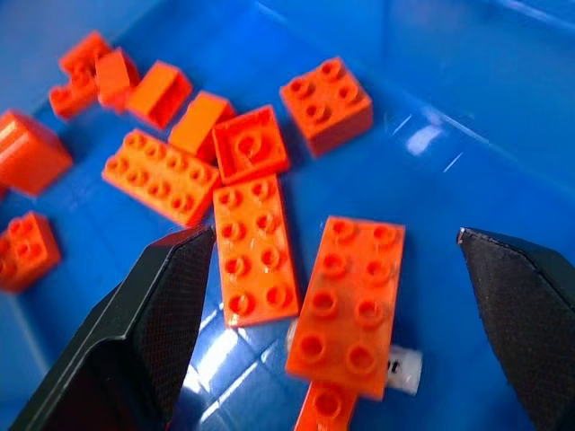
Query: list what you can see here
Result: orange toy bricks, a blue bin, two black gripper fingers, and a whitish cylinder-like thing with dark lettering.
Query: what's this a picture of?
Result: a bunch of orange toy building bricks lying in a shiny blue bin, with two dark gripper fingers reaching in.
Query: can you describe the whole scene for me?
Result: a glossy blue container holds a scattering of orange building bricks in different shapes, mostly toward the upper left and middle. two black gripper fingers come in from the left and right, with a studded brick between them. that brick sits over a pale, rounded object with some dark letters on it, and light reflects off the bin floor.
Query: What depth would a depth sensor at the camera report for the surface at [456, 134] (cm)? Round it. Answer in a sentence.
Result: It's about 15 cm away.
Query: Find the depth of the point seen at [401, 367]. Use cm. Round it. Tell me briefly.
Result: Approximately 12 cm.
Query: what's the gap in depth from the surface at [361, 355] to the surface at [400, 194]
Use cm. Round it. Tell me briefly.
Result: Something like 3 cm.
